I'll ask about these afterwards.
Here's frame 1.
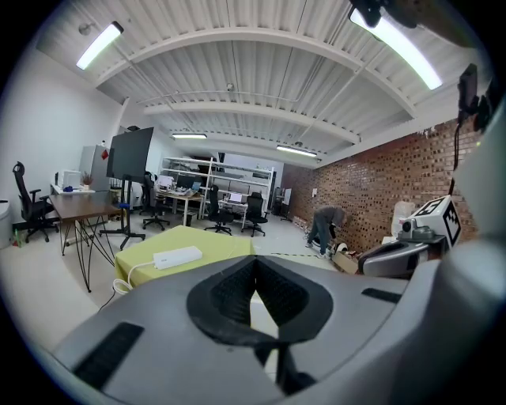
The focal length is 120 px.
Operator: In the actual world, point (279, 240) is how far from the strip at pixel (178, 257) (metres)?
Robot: 2.79m
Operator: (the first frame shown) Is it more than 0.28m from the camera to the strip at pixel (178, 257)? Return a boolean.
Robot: true
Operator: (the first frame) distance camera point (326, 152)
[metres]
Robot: 3.60m
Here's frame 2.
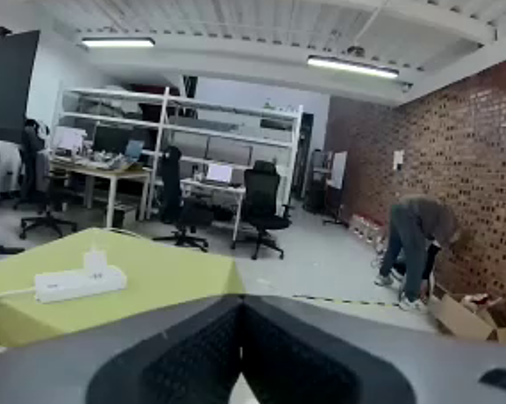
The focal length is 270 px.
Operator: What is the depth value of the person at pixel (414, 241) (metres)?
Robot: 2.29m
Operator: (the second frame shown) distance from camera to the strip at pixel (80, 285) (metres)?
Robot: 0.55m
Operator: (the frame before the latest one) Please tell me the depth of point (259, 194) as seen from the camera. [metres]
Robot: 3.46m
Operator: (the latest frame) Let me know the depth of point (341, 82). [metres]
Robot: 3.89m
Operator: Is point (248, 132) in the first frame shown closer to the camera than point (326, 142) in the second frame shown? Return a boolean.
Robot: true
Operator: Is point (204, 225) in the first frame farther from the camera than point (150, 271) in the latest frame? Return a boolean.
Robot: true
